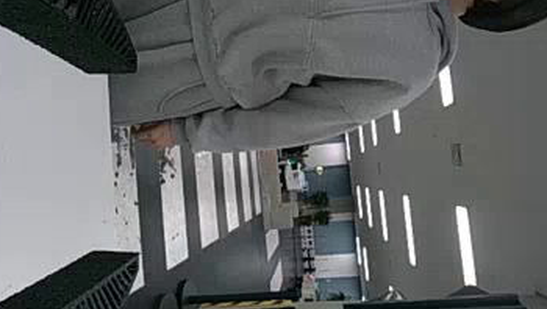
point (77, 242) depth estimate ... 0.49 m.
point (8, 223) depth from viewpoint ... 0.38 m.
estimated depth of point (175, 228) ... 2.55 m.
